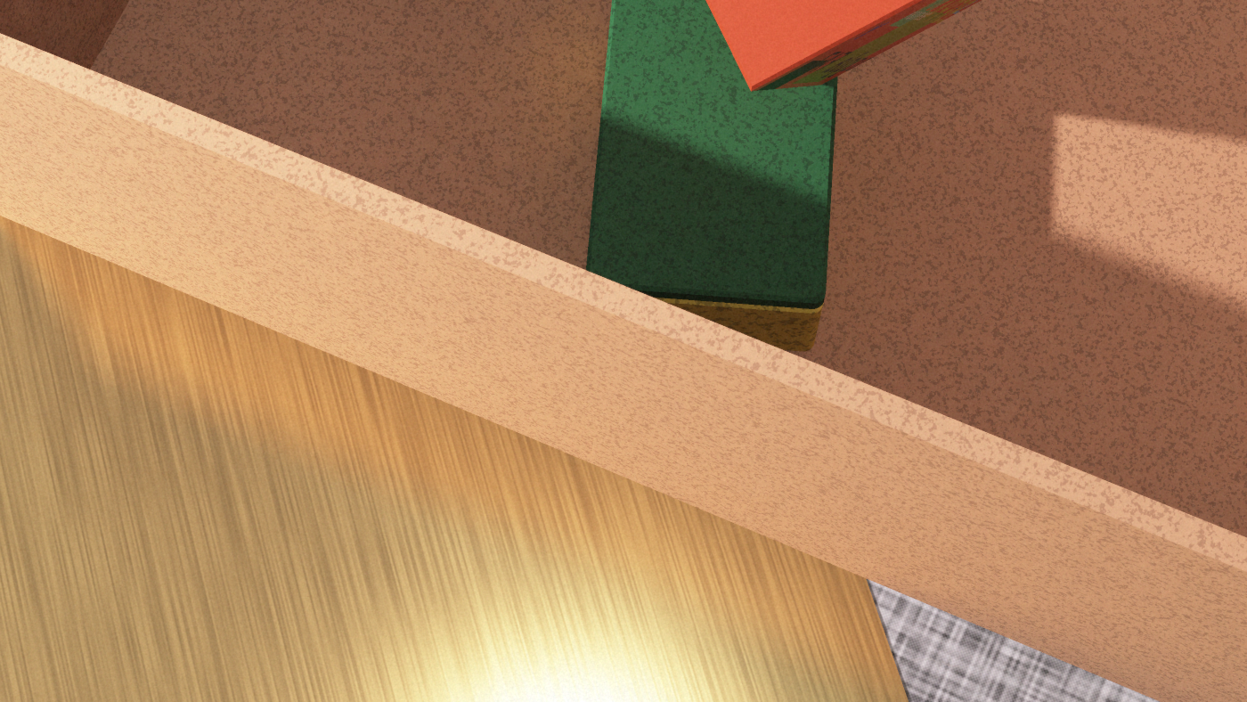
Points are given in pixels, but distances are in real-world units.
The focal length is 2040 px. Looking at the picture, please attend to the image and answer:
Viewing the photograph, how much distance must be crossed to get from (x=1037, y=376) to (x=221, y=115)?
22.4cm

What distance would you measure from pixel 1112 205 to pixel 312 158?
0.21 meters

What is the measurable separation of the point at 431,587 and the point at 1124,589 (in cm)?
17.2

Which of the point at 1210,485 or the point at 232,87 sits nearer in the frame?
the point at 1210,485

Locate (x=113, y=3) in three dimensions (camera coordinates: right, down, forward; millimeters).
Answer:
(-136, -93, 545)

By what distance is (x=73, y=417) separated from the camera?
1.701 feet

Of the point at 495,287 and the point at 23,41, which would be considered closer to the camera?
the point at 495,287

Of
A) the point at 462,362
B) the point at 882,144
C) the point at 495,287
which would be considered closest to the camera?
the point at 495,287

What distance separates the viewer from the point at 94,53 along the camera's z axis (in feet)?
1.79

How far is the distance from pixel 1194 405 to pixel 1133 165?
0.219ft

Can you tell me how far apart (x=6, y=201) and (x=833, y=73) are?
0.697ft

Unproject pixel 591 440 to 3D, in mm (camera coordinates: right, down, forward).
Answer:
(-8, 22, 492)

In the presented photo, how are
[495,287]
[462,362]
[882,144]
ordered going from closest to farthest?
[495,287] → [462,362] → [882,144]

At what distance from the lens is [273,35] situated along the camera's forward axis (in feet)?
1.80

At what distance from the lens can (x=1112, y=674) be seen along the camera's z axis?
487 millimetres

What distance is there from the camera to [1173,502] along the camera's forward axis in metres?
0.50

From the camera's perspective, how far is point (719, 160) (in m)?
0.49

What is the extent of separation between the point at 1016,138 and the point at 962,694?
14.7 centimetres

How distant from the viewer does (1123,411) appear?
51.2 cm

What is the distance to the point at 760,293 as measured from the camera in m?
0.48

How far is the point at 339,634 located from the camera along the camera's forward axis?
0.50 meters

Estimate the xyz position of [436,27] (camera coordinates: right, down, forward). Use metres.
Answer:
(-0.050, -0.087, 0.549)
